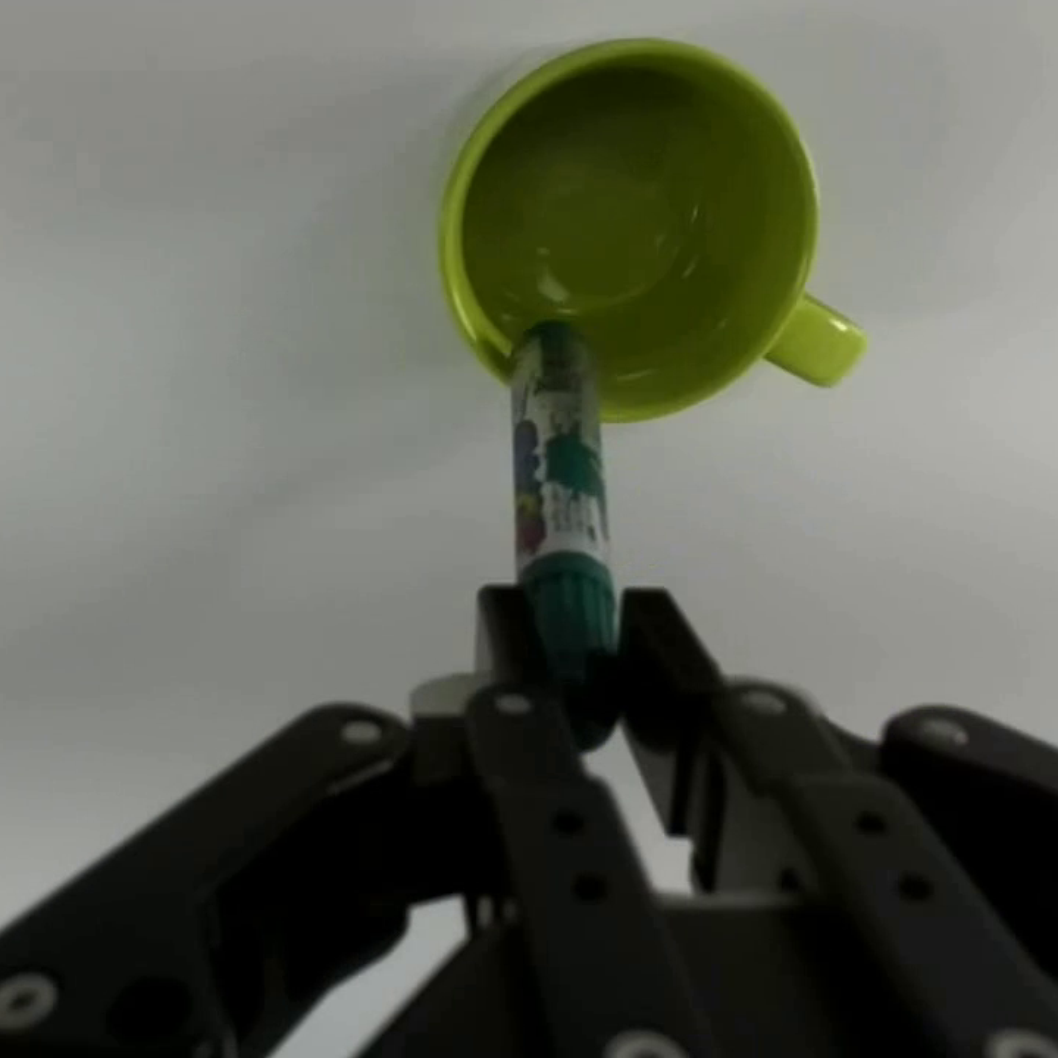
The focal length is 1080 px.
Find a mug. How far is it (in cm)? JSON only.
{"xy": [634, 196], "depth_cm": 32.7}
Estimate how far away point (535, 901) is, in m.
0.088
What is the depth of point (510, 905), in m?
0.090
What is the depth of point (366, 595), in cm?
39.5
